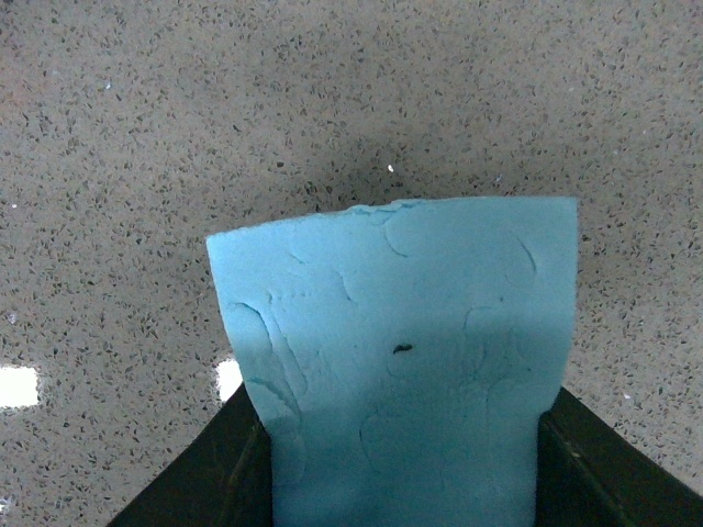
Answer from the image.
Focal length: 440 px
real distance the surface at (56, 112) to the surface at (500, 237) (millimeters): 208
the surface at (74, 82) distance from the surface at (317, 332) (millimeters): 194
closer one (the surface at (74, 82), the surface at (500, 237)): surface at (500, 237)
